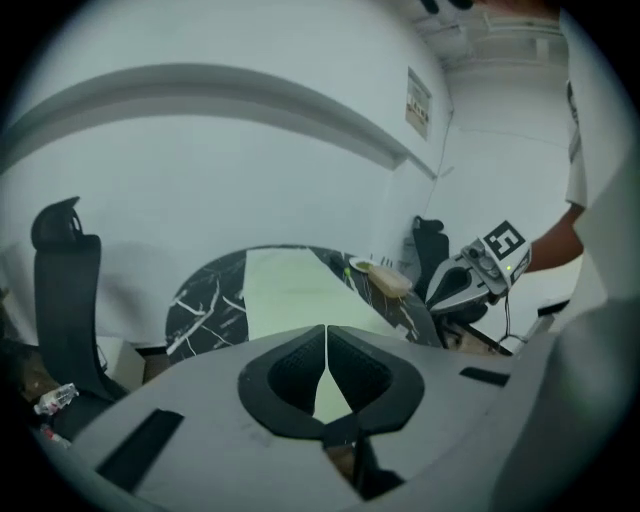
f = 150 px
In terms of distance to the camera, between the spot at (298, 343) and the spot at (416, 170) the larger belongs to the spot at (416, 170).
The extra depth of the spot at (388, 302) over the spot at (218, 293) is 3.4 inches.
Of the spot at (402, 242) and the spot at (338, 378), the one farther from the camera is the spot at (402, 242).
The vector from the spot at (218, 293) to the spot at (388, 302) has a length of 20.2 inches.
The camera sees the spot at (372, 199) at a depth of 41.7 inches.
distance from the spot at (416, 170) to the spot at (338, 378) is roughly 59.5 inches
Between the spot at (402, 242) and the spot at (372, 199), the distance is 24.4 inches.
